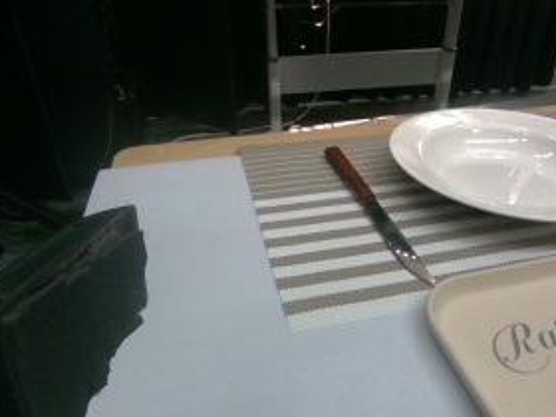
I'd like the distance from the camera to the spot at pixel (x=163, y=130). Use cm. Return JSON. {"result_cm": 201.6}
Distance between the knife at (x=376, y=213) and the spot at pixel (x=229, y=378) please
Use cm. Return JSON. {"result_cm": 17.5}
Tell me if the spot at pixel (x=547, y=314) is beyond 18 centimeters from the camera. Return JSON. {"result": true}
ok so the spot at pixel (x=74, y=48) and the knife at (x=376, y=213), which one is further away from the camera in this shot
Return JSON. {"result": "spot at pixel (x=74, y=48)"}
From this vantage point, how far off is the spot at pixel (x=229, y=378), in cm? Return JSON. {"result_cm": 22.9}
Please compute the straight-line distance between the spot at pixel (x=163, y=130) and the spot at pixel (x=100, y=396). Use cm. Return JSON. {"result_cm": 189.4}
